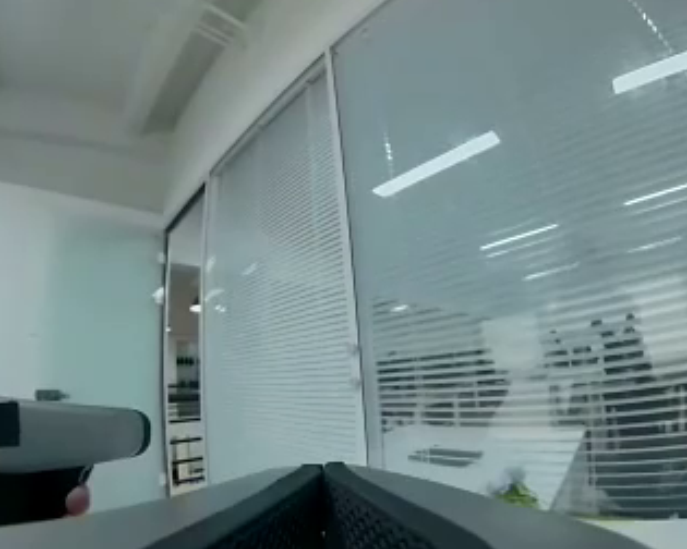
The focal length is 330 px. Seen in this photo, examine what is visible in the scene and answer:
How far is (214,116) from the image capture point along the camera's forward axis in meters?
1.99

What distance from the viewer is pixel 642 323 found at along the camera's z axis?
446 millimetres

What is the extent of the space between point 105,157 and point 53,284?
114.3 cm

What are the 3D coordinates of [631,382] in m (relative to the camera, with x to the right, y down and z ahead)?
(0.493, 0.176, 0.441)

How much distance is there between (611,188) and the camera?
0.51 meters

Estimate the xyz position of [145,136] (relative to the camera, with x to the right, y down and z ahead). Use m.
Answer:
(-1.761, -1.263, 2.587)

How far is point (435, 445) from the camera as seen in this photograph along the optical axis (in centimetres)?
67.9

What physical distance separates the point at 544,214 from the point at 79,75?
10.632ft

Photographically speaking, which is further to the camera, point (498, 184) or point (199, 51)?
point (199, 51)

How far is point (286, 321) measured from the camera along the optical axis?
3.713 ft

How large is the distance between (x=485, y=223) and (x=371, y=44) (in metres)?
0.82

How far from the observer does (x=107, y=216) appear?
2.19m

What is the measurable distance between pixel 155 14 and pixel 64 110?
3.859 ft

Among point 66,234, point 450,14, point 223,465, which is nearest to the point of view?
point 450,14

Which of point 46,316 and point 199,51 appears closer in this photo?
point 46,316

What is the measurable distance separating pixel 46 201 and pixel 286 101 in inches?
77.61

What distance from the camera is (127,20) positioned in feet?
5.77

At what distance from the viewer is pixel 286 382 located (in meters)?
1.08

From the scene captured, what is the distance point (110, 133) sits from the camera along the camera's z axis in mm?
2375

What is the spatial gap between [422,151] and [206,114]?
6.344ft

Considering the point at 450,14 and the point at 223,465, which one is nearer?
the point at 450,14

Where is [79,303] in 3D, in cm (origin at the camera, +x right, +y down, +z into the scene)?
(-182.3, 17.9, 190.6)

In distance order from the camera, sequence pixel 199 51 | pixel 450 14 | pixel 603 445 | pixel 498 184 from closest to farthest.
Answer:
pixel 603 445 → pixel 498 184 → pixel 450 14 → pixel 199 51
